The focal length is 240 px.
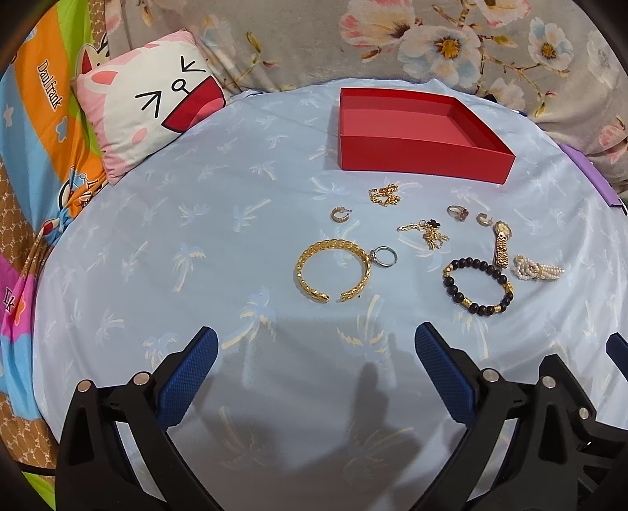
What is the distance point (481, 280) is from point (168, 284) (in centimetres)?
28.6

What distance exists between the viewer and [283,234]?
8.89 inches

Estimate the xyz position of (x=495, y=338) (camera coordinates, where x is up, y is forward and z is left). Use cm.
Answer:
(-6.5, 14.0, -14.1)

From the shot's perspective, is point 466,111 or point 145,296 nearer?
point 145,296

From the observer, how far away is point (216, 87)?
1.508ft

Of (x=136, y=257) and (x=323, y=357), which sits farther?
(x=136, y=257)

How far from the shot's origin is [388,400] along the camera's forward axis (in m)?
0.13

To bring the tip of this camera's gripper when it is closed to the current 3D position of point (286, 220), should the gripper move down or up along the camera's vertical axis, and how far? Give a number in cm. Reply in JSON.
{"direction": "up", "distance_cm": 6.9}

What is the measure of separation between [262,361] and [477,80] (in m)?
0.74

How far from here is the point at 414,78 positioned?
1.495 feet

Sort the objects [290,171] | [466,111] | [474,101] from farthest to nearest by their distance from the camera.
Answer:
[474,101] > [466,111] > [290,171]

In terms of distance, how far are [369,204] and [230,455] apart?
9.91 inches

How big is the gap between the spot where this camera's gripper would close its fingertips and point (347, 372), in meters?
0.05

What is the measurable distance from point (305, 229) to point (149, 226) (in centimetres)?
20.8

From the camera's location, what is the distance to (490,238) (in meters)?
0.20

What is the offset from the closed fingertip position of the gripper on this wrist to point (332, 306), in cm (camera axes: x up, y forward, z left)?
(-0.3, 4.6, -1.4)

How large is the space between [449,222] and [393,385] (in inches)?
6.63

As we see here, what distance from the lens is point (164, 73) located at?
347 mm

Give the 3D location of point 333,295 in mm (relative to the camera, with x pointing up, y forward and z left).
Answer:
(-30, 183, -14)

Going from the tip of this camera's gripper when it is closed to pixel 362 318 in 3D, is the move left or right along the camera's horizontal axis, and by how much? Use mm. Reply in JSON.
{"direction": "right", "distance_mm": 35}

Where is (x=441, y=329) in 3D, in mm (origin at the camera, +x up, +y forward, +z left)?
(-55, 153, -93)

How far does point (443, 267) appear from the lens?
186 mm

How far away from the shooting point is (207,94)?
44.2 centimetres

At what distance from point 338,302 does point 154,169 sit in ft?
1.39

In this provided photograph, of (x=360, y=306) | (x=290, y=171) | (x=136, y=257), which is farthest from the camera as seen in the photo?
(x=290, y=171)

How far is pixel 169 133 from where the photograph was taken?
416mm

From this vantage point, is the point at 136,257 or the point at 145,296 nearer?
the point at 145,296
